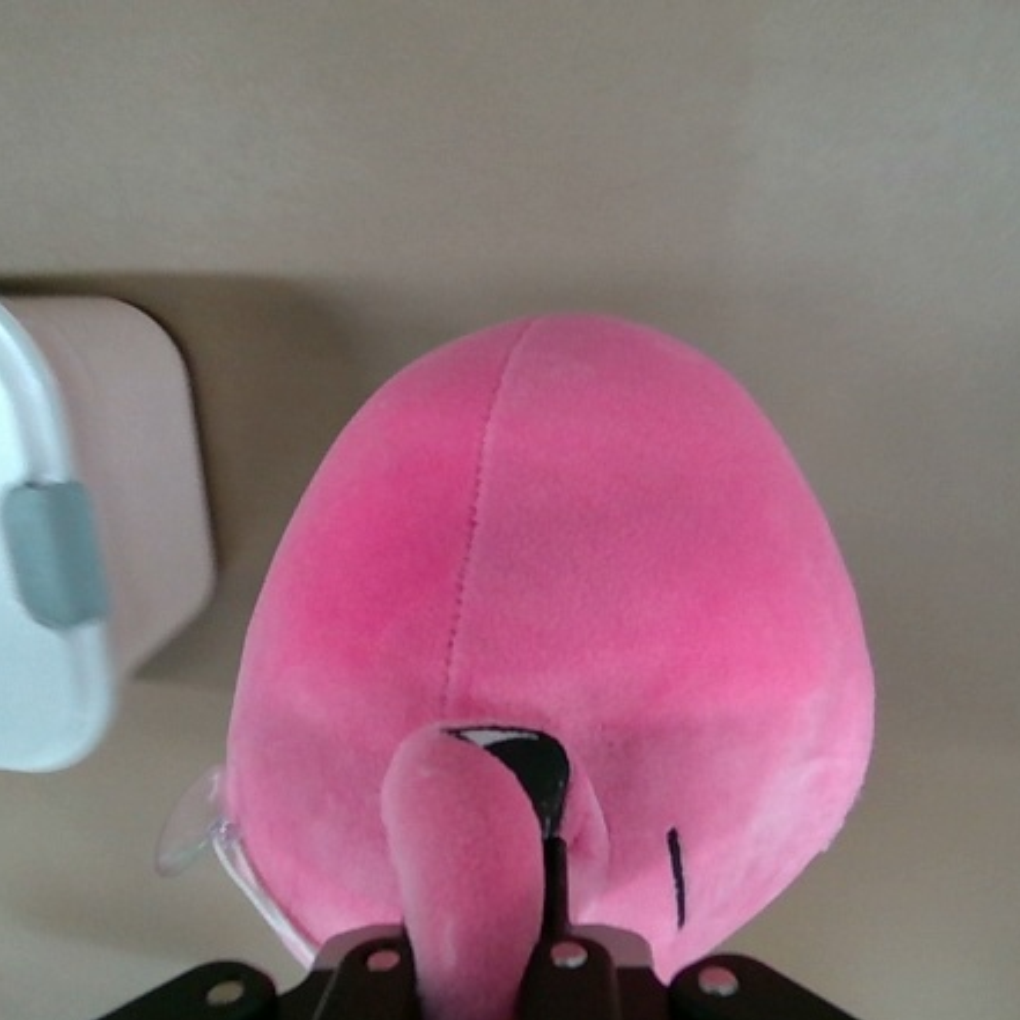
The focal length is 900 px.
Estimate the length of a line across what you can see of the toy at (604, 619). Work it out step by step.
True size ≈ 17.3 cm
Edge pixels: (274, 908), (789, 458)
Apparent size = √((789 - 274)² + (908 - 458)²) = 684 px
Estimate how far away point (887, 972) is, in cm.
54.2
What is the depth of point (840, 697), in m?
0.220
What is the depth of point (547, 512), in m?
0.198
